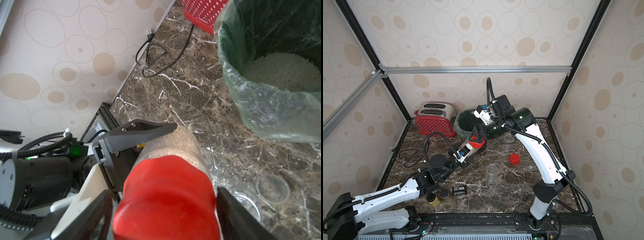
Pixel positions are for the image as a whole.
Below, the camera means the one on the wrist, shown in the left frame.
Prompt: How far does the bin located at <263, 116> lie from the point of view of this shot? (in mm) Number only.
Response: 170

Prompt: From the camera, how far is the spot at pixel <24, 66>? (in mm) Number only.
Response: 484

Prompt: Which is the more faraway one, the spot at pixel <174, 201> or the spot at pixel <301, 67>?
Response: spot at pixel <301, 67>

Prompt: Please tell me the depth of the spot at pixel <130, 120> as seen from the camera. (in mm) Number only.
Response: 627

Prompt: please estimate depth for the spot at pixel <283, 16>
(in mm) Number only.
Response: 252

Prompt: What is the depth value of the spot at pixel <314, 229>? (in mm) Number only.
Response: 281

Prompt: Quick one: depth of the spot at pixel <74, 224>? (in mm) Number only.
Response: 66

